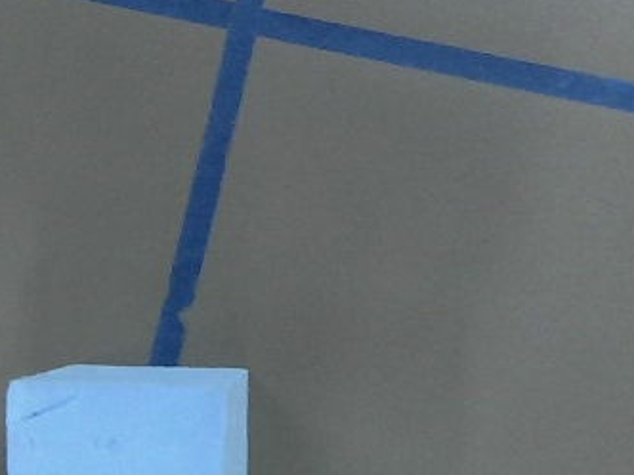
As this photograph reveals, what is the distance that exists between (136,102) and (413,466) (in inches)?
5.93

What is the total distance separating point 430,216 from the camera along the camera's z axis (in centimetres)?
29.2

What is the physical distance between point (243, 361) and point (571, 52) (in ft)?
0.488

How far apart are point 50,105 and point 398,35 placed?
120 millimetres

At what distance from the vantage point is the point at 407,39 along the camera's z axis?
0.968ft

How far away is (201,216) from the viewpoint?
29.3 centimetres

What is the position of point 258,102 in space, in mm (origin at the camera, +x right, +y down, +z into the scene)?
(-20, -46, 295)

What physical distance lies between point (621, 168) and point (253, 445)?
0.491 feet

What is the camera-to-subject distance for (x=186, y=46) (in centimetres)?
29.6

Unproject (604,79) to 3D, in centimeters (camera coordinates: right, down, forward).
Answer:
(9.4, -5.2, 29.4)

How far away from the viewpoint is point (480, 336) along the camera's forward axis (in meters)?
0.289

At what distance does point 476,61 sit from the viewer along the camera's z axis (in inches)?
11.59

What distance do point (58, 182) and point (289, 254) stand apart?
0.269ft

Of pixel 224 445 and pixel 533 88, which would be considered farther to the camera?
pixel 533 88

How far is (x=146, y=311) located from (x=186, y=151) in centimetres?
5.5

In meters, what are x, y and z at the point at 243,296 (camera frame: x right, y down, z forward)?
(-0.024, 0.019, 0.291)

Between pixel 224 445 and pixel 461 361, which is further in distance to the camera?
pixel 461 361

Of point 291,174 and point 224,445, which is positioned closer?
point 224,445

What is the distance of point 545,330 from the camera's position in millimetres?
289

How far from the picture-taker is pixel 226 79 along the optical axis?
295mm

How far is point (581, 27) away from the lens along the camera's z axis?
29.5 centimetres
